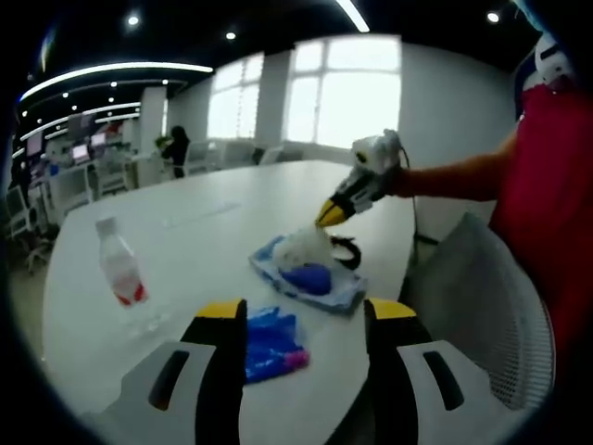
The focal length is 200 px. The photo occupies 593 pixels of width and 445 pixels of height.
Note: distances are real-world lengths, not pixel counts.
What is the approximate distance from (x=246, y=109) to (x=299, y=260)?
12.340ft

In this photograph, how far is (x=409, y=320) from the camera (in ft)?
0.250

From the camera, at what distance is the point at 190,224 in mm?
502

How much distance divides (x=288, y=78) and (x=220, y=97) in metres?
1.876

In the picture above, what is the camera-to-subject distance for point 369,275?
0.381 m

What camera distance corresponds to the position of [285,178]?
1.148 m

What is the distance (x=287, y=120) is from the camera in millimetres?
2845

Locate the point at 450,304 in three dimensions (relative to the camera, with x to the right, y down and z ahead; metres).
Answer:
(0.215, 0.128, 0.209)

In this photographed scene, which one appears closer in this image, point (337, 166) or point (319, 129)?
point (337, 166)

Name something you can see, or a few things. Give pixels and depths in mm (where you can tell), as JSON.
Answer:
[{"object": "clear water bottle", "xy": [119, 272]}, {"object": "blue tissue pack", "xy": [271, 344], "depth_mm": 201}]

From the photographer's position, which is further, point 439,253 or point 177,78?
point 177,78

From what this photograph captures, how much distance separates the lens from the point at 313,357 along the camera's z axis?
209 millimetres

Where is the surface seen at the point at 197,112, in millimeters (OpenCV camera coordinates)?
(-2762, -2714, 4005)

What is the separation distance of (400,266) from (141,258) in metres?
0.605

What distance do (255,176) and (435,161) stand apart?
2006 mm

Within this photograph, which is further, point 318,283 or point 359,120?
point 359,120

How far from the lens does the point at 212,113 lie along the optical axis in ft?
12.221

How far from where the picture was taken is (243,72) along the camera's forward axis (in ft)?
9.851
